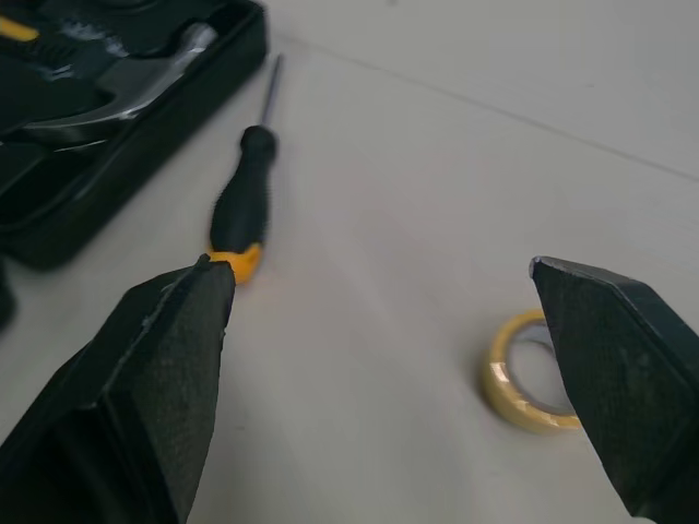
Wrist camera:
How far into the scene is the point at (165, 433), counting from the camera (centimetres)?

6.2 cm

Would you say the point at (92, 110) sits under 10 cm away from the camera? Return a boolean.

false

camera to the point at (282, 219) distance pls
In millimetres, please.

221 mm

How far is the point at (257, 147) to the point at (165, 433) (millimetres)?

201 mm

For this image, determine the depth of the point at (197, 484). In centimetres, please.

7.2 cm

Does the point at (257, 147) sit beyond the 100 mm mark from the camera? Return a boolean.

true

